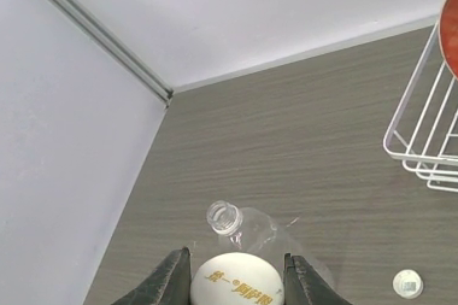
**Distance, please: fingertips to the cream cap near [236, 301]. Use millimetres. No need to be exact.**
18

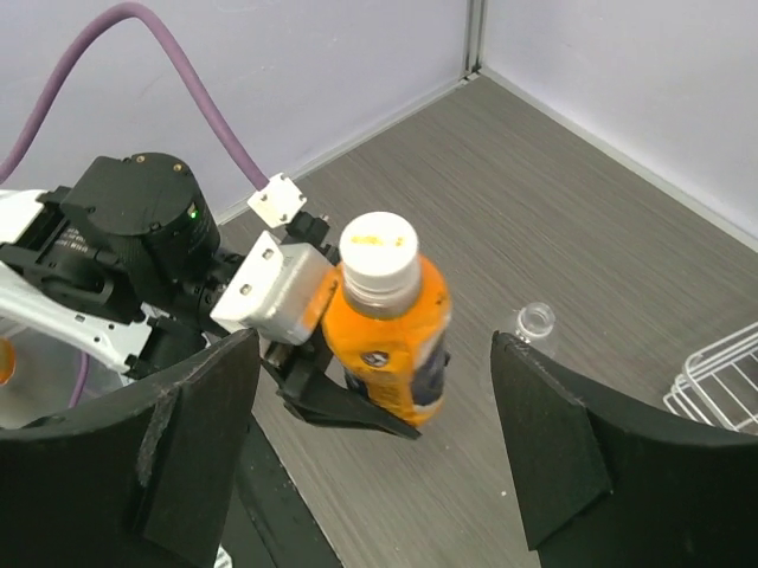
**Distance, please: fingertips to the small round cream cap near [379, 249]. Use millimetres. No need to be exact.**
37

